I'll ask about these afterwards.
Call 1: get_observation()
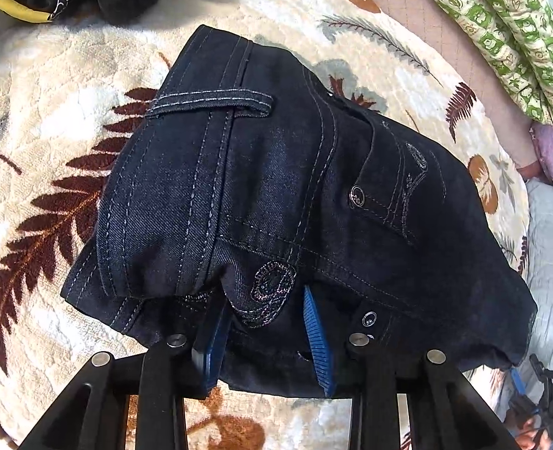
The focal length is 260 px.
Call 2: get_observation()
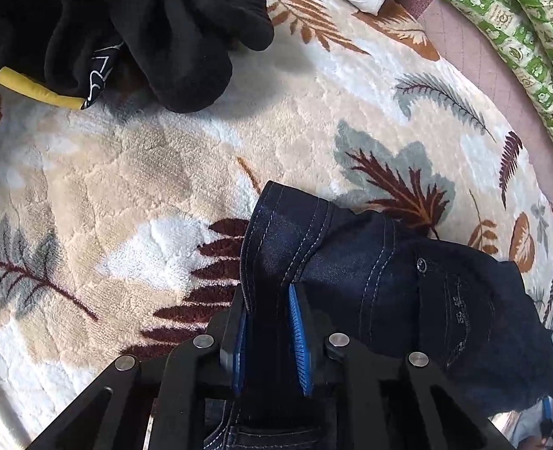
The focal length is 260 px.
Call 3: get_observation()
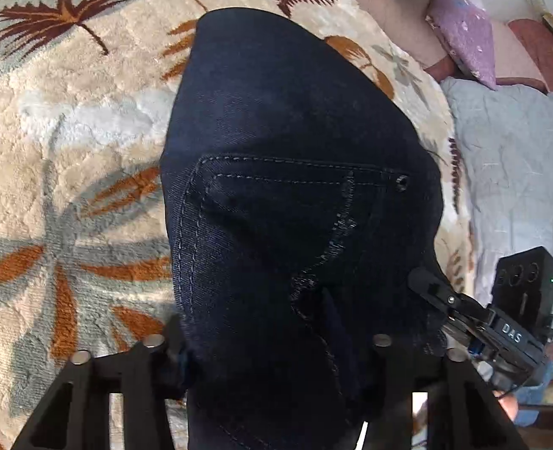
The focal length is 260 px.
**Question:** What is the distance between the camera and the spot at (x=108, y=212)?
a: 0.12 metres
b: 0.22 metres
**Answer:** a

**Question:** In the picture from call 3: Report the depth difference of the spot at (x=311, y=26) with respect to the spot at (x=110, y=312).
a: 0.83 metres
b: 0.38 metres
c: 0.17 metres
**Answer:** c

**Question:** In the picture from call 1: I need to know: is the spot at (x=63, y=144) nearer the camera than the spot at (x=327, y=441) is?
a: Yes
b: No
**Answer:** a

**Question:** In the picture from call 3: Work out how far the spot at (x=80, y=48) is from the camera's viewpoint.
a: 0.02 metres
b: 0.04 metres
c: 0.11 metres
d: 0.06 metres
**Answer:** c

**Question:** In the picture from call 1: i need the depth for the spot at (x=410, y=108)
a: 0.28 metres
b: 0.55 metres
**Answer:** a

